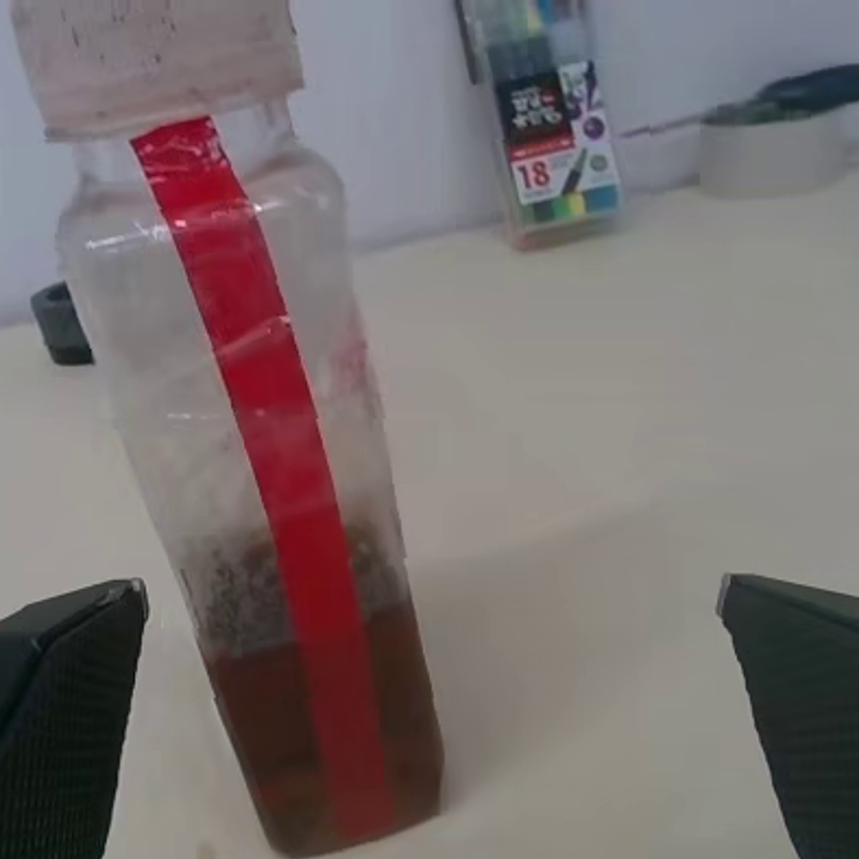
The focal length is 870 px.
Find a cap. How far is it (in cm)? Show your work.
Location: (116, 66)
Endpoints: (27, 70), (301, 70)
Apparent size = 301 - 27 = 274 px
Actual size: about 3.9 cm
Distance from the camera = focal length * actual size / apparent size = 870 * 3.9 / 274 = 12.4 cm
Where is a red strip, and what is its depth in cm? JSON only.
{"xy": [203, 201], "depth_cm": 12.9}
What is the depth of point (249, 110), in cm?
12.7
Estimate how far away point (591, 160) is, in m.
0.56
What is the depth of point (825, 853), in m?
0.08
